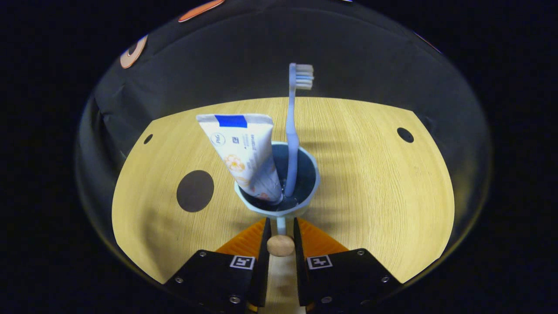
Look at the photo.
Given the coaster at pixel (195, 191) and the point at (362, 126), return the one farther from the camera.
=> point at (362, 126)
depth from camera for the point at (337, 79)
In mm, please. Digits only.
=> 272
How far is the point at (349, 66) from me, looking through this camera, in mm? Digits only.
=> 222
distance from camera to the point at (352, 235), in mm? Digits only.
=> 161
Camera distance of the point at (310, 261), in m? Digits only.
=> 0.06
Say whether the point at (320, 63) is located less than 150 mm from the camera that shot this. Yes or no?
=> No
